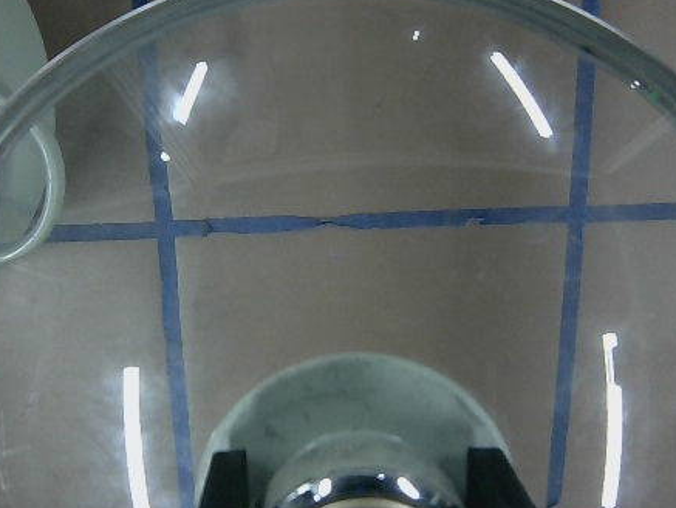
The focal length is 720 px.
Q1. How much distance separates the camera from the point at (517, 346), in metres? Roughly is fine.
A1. Approximately 0.44 metres.

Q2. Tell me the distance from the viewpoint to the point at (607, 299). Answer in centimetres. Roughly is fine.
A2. 44 centimetres or so.

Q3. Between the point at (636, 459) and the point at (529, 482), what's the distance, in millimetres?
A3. Somewhere around 69 millimetres.

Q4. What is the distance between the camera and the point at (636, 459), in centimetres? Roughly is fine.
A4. Roughly 44 centimetres from the viewpoint.

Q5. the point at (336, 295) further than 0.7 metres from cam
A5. No.

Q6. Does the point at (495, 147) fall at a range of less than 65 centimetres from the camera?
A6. Yes.

